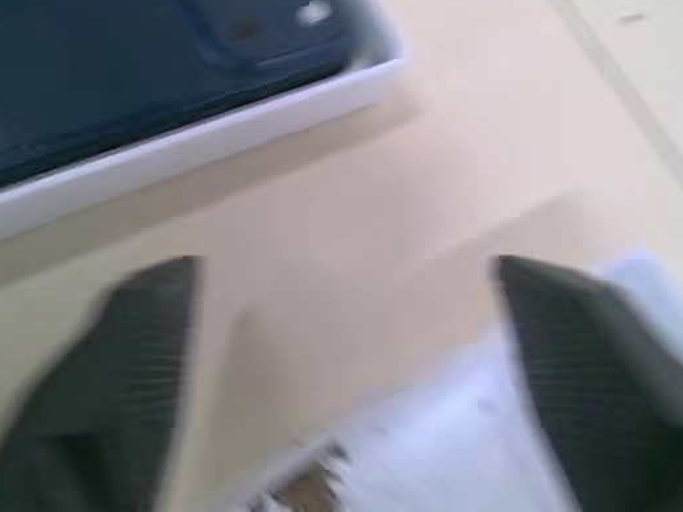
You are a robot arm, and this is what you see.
Pixel [7, 196] sits 10.0 cm from the camera.
Between pixel [445, 244] and pixel [269, 300], the one that comes first in depth is pixel [269, 300].
Relative to the camera, pixel [19, 195] sits at a depth of 10.2 cm.
Pixel [75, 278] has a depth from the camera of 11.9 cm.
In camera coordinates, pixel [171, 3] has a depth of 12.5 cm.
The camera sees pixel [290, 394] at a depth of 12.8 cm.
Between pixel [75, 278] and pixel [269, 300], the distance is 4.7 cm.
